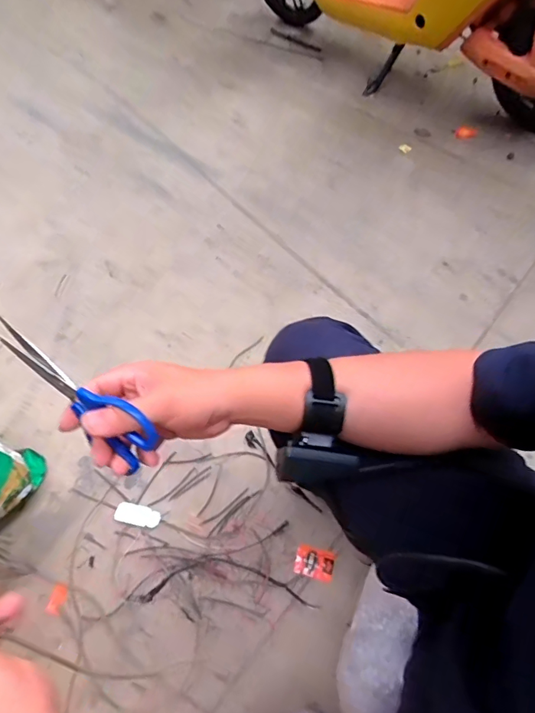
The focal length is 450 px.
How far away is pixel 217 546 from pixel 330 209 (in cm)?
95.7

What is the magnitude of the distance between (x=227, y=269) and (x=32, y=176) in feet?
2.55

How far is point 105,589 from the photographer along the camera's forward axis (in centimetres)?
82.8

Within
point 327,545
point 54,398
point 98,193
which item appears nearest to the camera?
point 327,545

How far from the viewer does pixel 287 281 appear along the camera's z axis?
1.22m

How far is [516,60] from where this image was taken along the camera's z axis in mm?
1233

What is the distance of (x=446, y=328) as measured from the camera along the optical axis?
3.682ft

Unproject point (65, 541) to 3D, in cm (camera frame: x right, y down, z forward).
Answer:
(-40.6, 37.1, 89.4)

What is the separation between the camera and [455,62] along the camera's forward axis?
58.08 inches

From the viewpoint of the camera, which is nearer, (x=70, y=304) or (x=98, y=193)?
(x=70, y=304)

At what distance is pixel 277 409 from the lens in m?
0.38

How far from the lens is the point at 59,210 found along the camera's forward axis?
1360 mm

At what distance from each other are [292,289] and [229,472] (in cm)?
52.2

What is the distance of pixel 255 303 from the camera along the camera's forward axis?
120.5 centimetres

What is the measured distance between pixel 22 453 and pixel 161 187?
981 mm

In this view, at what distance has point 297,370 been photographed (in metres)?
0.39

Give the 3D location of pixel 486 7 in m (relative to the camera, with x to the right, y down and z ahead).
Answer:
(0.619, -0.986, 1.258)

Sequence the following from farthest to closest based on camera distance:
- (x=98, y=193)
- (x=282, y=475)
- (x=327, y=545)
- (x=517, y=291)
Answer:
(x=98, y=193)
(x=517, y=291)
(x=327, y=545)
(x=282, y=475)

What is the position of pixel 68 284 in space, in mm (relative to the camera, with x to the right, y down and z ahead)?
(-565, -206, 1266)

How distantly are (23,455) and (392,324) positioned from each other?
0.89 meters

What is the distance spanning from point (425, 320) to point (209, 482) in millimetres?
664

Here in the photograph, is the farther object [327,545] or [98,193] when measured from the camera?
[98,193]

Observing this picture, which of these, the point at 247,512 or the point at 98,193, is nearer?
the point at 247,512
